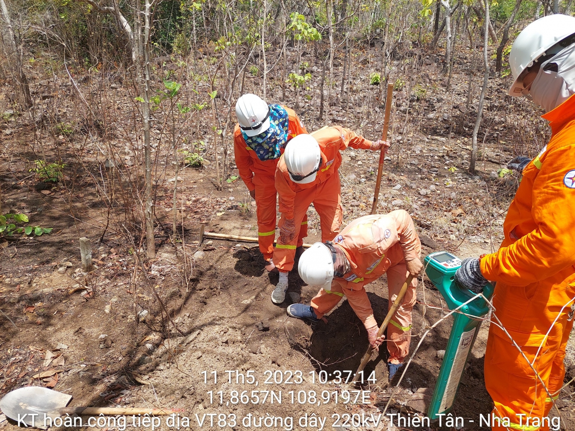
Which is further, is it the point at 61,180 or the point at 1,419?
the point at 61,180

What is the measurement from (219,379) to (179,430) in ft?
1.31

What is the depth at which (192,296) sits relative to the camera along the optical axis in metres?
3.18

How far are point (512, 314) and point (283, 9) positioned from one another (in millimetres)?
6651

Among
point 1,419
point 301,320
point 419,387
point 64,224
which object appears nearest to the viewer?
point 1,419

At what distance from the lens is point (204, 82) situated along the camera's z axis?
23.6 feet

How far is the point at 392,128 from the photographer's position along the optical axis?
636cm

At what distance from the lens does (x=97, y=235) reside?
3.87 m

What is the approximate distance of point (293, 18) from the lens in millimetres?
5000

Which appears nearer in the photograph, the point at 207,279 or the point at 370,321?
the point at 370,321

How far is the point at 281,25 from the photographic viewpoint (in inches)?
348

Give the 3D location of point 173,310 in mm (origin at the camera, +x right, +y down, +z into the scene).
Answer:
(-961, 801, 3006)

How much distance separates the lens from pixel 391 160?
19.7ft

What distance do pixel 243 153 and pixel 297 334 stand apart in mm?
1680

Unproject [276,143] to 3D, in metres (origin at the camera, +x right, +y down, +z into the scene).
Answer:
(-0.09, -0.62, 3.07)

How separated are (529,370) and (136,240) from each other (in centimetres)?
346

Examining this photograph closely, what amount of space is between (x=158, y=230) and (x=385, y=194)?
303cm

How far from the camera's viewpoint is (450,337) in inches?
75.6

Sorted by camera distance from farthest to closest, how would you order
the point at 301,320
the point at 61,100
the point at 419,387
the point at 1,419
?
the point at 61,100, the point at 301,320, the point at 419,387, the point at 1,419

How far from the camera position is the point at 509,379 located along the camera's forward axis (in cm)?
167

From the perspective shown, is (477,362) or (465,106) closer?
(477,362)

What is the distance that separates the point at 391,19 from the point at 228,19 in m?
4.78

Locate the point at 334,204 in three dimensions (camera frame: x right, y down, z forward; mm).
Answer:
(433, -98, 3254)
